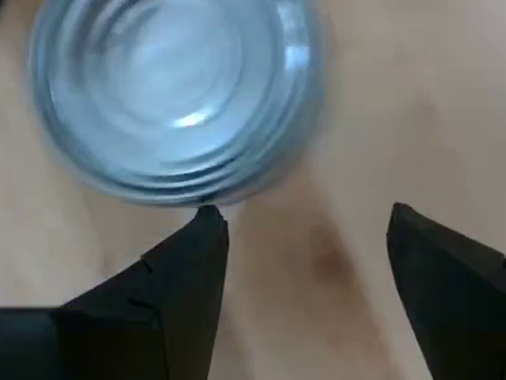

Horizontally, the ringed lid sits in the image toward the left.
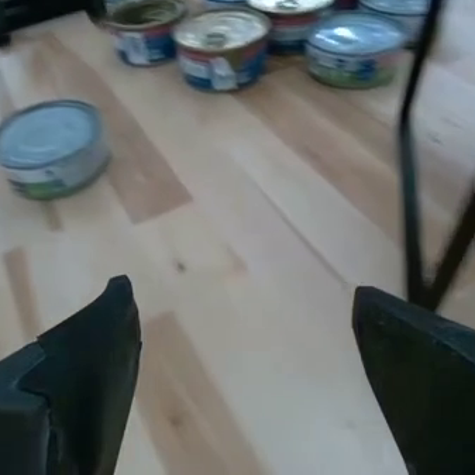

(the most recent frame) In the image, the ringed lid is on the left.
